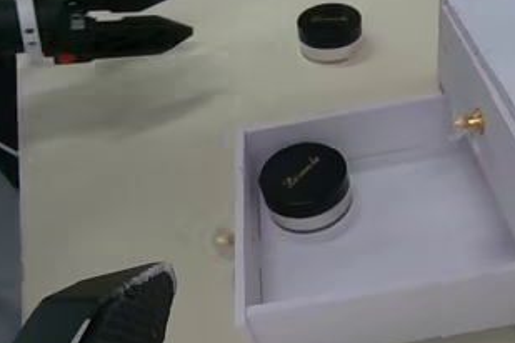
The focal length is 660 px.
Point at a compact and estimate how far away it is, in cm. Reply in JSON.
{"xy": [304, 182], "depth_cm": 38.0}
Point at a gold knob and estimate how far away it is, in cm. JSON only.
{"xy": [474, 120], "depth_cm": 32.3}
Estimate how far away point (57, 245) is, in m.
0.404
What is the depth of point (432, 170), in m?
0.421
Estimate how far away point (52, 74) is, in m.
0.538
